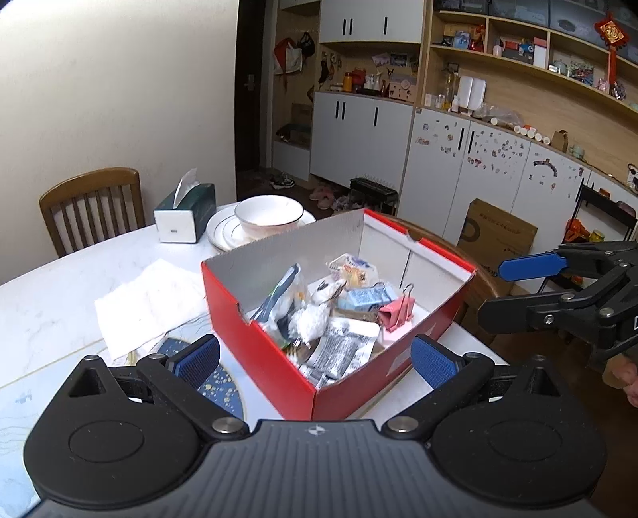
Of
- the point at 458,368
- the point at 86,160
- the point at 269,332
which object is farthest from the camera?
the point at 86,160

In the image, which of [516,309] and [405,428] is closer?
[405,428]

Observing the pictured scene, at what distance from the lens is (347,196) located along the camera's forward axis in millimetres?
2454

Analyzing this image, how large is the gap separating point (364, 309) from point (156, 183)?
3.752ft

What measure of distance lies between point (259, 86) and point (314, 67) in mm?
679

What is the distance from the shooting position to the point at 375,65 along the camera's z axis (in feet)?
7.009

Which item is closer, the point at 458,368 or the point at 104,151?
the point at 458,368

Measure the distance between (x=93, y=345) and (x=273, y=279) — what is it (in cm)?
28.7

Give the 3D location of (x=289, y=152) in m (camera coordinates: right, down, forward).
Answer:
(-0.276, -1.156, 2.890)

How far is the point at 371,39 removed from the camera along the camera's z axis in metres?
1.722

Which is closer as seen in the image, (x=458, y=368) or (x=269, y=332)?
(x=458, y=368)

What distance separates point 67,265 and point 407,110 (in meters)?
2.069

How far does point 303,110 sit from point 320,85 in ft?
1.052

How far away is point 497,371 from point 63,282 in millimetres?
643

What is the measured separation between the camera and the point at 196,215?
0.541 meters

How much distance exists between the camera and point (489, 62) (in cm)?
138.1

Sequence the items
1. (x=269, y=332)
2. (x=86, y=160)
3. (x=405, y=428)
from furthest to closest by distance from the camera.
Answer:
(x=86, y=160)
(x=269, y=332)
(x=405, y=428)

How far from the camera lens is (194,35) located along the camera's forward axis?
2.934ft

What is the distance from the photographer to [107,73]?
0.745m

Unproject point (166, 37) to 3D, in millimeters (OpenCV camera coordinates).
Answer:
(-604, -918, 821)

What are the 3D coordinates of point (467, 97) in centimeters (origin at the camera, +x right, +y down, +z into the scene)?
(104.7, -116.3, 163.6)

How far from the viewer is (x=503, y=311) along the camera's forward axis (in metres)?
0.129

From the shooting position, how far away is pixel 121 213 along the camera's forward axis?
103.2cm
